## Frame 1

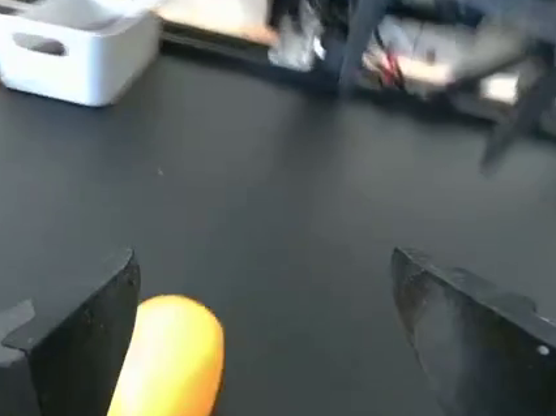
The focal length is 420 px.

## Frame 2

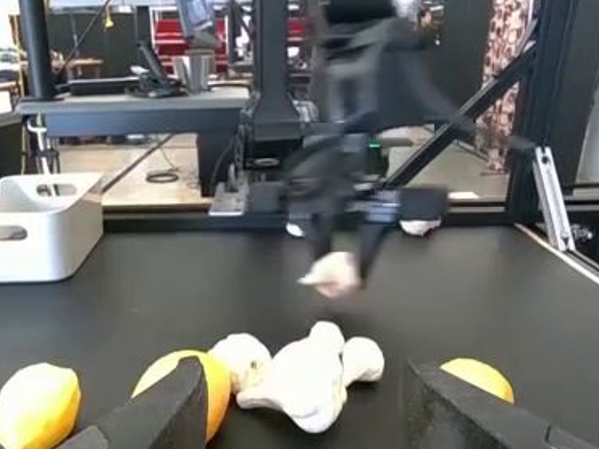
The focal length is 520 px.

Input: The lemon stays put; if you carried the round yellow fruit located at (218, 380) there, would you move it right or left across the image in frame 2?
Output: left
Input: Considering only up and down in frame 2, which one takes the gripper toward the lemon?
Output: down
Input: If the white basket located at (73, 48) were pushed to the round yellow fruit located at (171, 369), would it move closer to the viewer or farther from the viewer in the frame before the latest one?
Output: closer
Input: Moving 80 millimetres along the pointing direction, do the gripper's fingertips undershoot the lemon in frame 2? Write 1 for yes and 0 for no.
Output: 1
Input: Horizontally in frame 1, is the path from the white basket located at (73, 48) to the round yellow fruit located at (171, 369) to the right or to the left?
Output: right
